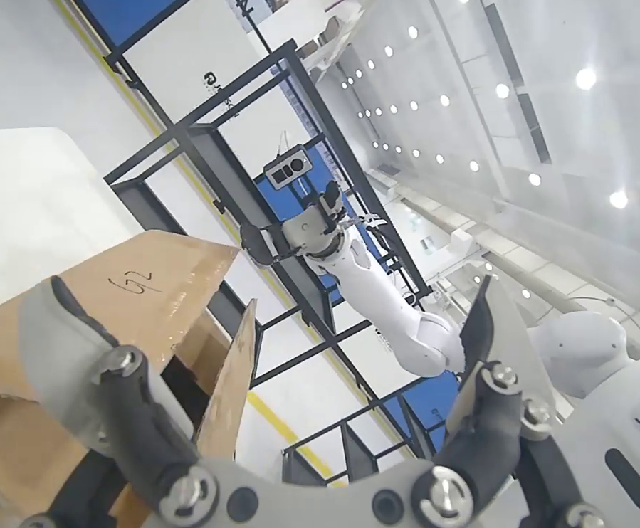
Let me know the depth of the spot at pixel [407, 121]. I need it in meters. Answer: Maybe 6.10 meters.
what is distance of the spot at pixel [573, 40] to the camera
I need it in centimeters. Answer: Roughly 363 centimeters from the viewpoint.
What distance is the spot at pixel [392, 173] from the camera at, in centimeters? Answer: Its depth is about 647 centimeters.
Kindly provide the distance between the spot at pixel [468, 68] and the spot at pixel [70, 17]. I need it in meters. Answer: Just about 4.77 meters.
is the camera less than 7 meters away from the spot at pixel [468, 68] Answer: Yes.
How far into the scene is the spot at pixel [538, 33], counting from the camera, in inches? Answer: About 153 inches.
